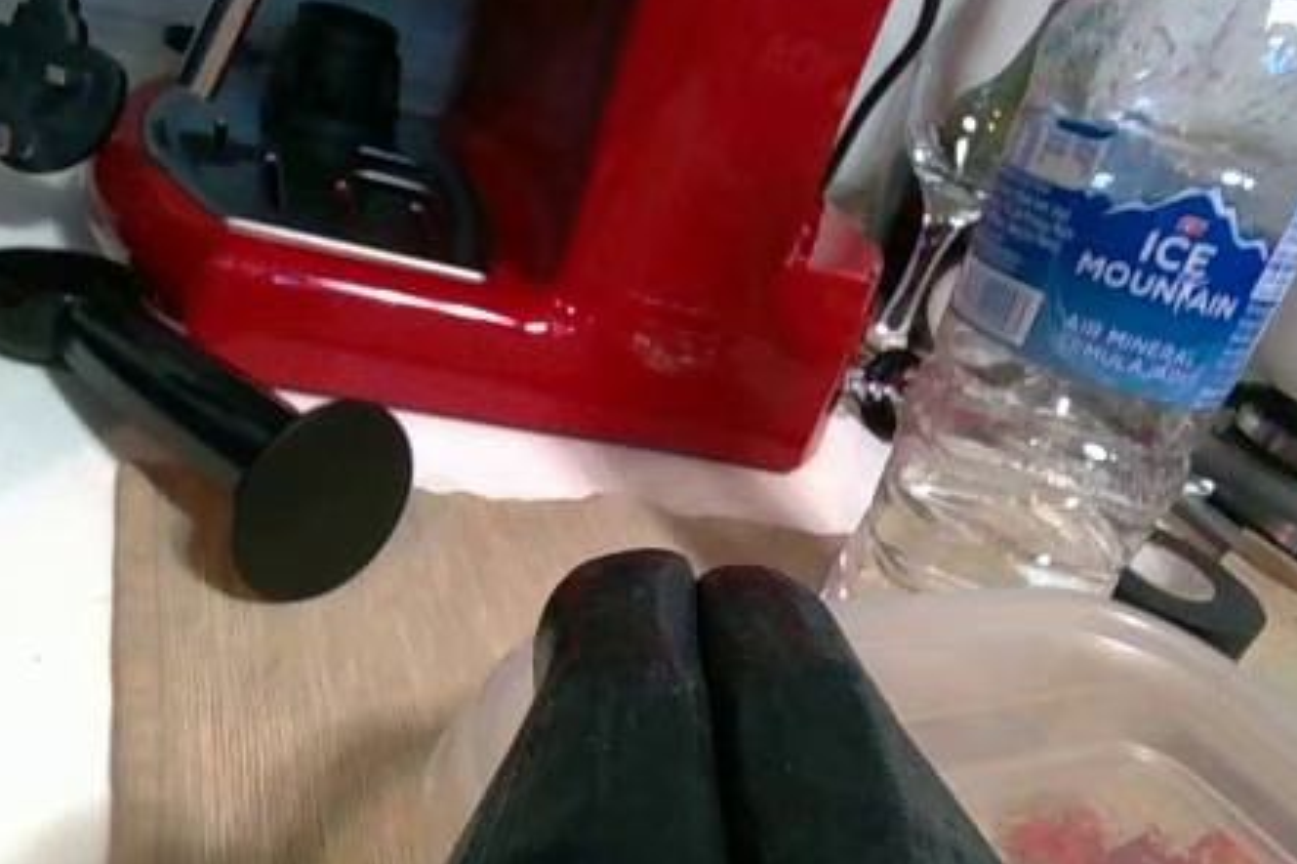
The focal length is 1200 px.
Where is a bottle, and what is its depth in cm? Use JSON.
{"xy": [1207, 101], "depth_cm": 22.0}
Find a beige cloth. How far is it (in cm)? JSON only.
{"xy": [276, 727], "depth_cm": 22.6}
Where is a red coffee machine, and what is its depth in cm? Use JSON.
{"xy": [601, 247], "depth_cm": 35.2}
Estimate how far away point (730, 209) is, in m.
0.35
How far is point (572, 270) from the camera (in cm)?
35.5
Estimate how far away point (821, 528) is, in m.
0.38
